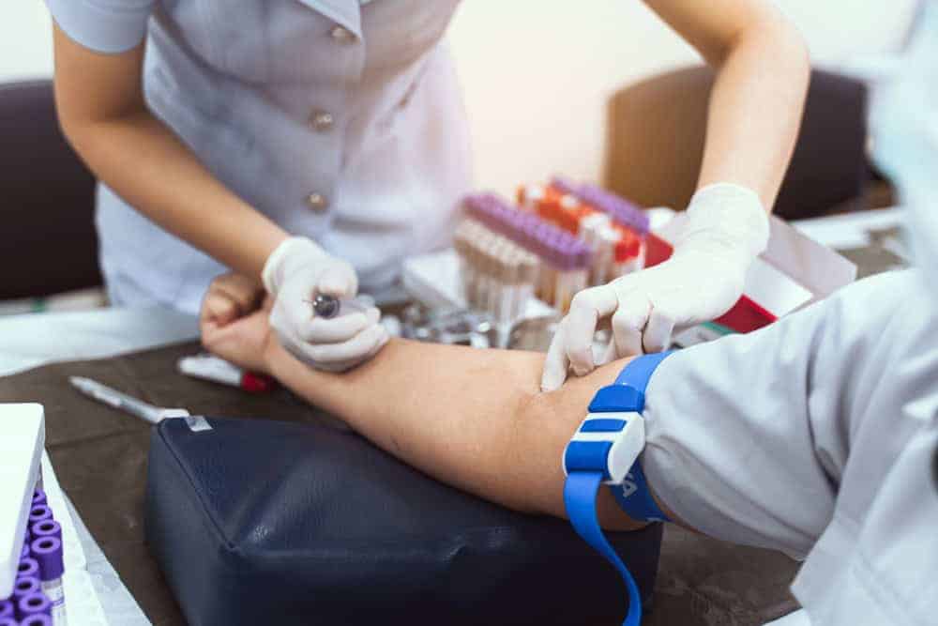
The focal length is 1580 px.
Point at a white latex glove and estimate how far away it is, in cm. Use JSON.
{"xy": [667, 286], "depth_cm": 95.2}
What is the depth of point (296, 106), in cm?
111.5
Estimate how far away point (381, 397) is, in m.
0.975
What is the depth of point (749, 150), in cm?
104.2
